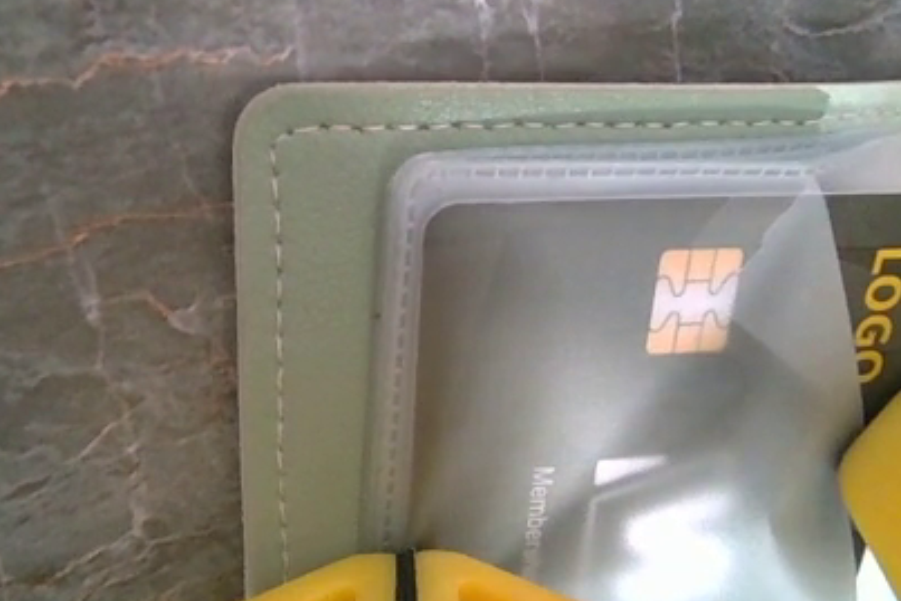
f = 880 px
> What's the distance from the claw tips to the credit cards at <584, 403>?
Options: 2.8 cm | 6.5 cm | 4.3 cm | 1.8 cm
2.8 cm
> What's the distance from the claw tips to the card holder at <298, 403>?
Options: 2.6 cm | 1.6 cm
2.6 cm
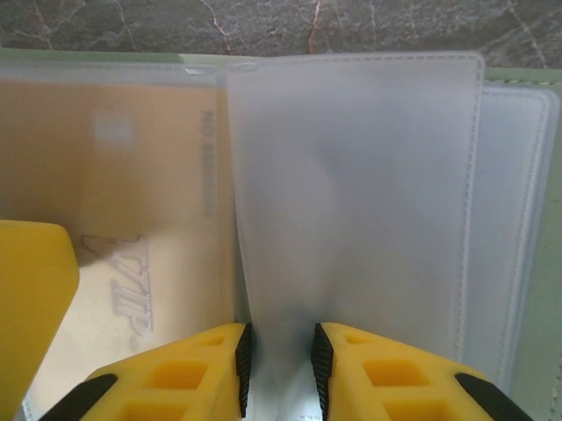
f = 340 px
> What's the distance from the claw tips to the golden-brown credit card at <114, 219>?
Options: 5.5 cm | 3.3 cm
5.5 cm
> What's the distance from the claw tips to the frosted sleeve at <351, 193>?
Options: 4.3 cm | 8.9 cm
4.3 cm
